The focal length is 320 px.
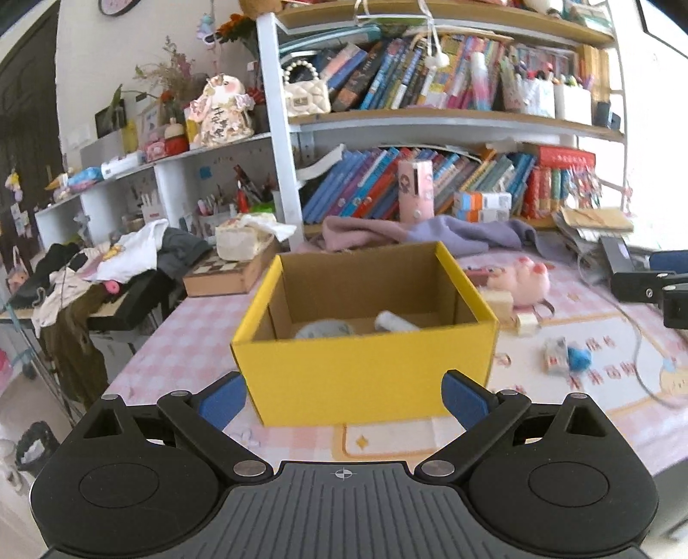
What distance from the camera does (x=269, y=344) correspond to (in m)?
0.264

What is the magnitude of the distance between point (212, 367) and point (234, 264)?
0.874ft

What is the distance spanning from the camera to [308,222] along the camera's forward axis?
2.746 ft

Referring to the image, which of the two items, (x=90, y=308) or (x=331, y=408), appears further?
(x=90, y=308)

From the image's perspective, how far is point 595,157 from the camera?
667 millimetres

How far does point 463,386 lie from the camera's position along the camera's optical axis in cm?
11.3

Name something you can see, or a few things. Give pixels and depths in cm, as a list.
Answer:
- chessboard box [228, 275]: 59.6 cm
- yellow cardboard box [366, 374]: 27.9 cm
- small patterned packet [556, 355]: 34.1 cm

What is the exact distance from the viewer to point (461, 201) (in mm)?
717

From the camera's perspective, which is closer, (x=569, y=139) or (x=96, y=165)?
(x=569, y=139)

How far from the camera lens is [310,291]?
1.551 ft

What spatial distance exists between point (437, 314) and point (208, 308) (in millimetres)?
413

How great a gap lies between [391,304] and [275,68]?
57.9 cm

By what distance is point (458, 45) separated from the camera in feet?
1.888

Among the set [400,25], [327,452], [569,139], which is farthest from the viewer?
[569,139]

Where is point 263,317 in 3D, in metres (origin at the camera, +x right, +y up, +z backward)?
(-0.092, -0.024, -0.351)

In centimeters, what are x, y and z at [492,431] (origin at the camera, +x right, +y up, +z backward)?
(3.8, -3.5, -7.1)

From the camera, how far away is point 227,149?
3.114 feet

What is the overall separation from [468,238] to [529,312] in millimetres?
269
